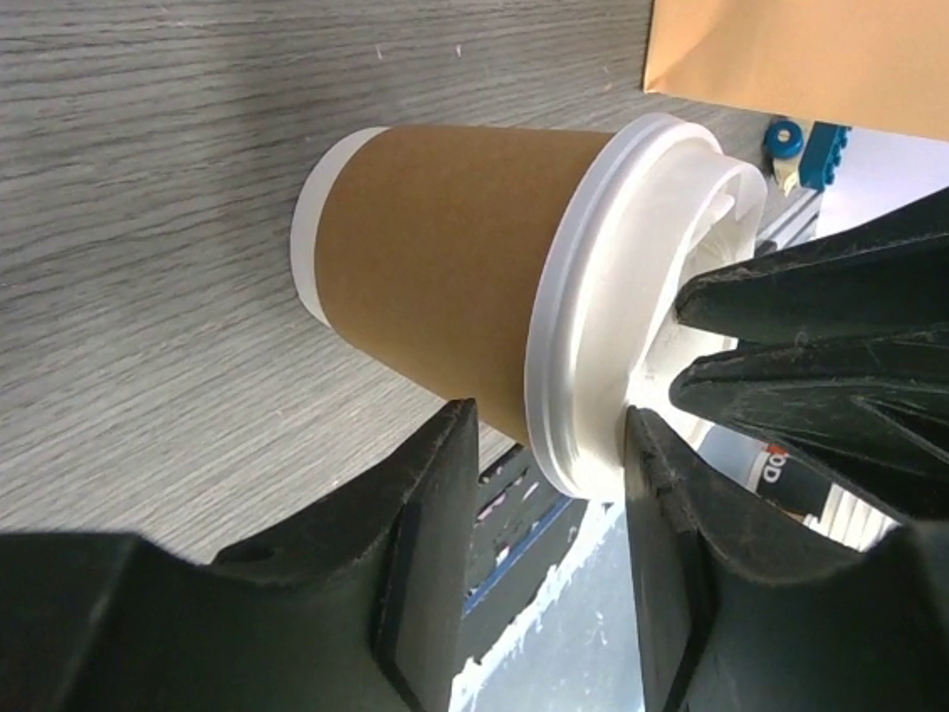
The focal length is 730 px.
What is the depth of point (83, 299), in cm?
14.7
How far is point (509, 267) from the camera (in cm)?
15.0
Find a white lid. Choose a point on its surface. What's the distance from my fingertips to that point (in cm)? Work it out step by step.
Where the fingertips would meet: at (545, 414), depth ≈ 14.9 cm
White lid: at (669, 200), depth ≈ 14.5 cm
Ahead = object depth - fingertip depth = 14.5 - 14.9 = -0.4 cm
Right of the fingertips ≈ 2.5 cm
Down from the fingertips ≈ -4.3 cm
Straight-line distance = √(ahead² + right² + down²) = √((-0.4)² + 2.5² + (-4.3)²) = 5.0 cm
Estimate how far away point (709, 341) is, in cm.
17.9
